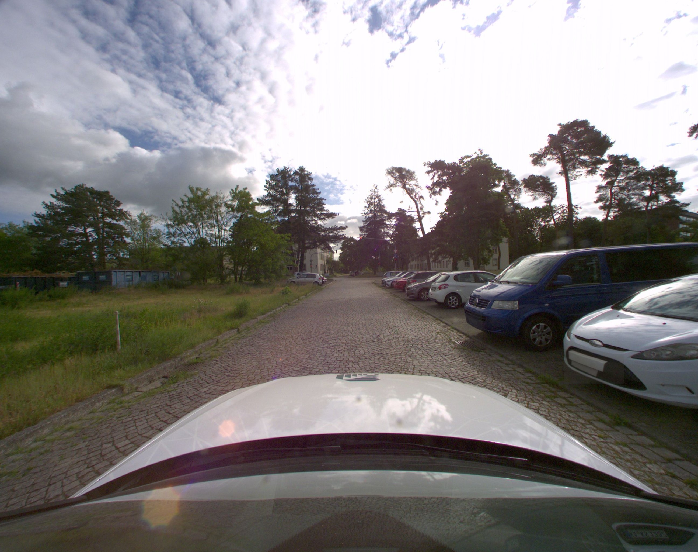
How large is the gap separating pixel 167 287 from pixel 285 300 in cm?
1165

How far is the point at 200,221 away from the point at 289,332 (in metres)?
23.3

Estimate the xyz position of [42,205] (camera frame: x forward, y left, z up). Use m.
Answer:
(43.12, 51.36, 11.22)

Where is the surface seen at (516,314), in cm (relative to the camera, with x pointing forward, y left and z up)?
(504, -315, -76)

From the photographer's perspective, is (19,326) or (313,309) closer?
(19,326)

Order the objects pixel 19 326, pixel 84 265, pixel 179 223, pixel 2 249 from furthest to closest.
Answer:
pixel 2 249
pixel 84 265
pixel 179 223
pixel 19 326

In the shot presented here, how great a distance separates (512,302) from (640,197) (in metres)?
63.6

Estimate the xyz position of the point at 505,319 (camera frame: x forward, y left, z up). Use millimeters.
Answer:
(5058, -2937, -854)

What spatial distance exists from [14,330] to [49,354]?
3.26 meters

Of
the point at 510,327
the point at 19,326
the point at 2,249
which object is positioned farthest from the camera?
the point at 2,249

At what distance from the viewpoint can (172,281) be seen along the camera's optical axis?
2286 centimetres

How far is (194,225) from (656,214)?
68824mm

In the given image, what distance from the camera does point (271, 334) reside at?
21.9 feet

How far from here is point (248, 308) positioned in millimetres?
8777

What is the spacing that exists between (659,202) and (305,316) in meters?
64.9

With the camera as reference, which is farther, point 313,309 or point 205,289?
point 205,289

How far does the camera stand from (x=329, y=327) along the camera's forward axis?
7.02 meters

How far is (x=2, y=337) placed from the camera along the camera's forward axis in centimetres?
555

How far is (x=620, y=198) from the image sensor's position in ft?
153

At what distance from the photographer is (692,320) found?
9.85 ft

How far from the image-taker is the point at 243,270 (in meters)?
27.1

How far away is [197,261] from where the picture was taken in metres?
22.8
